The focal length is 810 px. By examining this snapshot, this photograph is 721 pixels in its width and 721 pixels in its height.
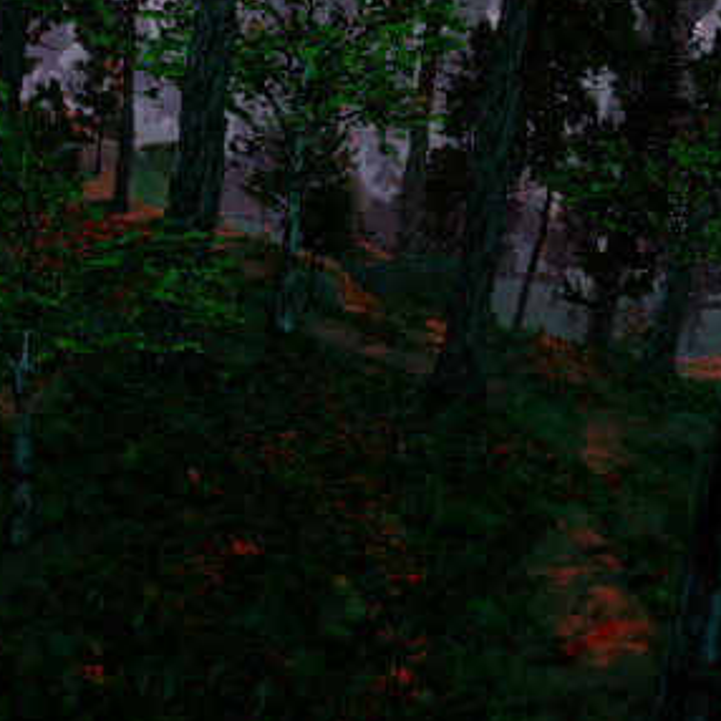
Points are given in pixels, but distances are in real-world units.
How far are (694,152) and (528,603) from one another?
414 inches

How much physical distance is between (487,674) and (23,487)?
620cm

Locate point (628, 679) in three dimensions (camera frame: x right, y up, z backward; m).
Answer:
(3.21, -3.72, -9.35)

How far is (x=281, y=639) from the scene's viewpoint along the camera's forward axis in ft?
31.9

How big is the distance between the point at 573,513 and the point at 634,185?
8718mm

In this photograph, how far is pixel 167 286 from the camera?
10.7 m

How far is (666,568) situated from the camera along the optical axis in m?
11.9

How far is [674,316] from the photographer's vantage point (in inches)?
1430

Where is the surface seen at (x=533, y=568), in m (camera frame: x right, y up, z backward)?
(2.62, -3.03, -11.80)

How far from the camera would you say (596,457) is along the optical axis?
16112 millimetres

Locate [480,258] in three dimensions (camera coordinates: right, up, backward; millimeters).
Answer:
(2834, 2350, -18031)

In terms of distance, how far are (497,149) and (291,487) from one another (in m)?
8.85

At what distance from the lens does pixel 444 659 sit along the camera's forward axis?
374 inches

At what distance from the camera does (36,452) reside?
13.6 meters

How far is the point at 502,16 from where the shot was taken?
17084mm

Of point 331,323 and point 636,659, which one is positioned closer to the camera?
point 636,659

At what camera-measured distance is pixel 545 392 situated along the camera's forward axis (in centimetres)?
1881

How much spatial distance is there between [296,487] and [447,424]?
4816 mm

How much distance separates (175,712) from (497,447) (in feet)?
29.8
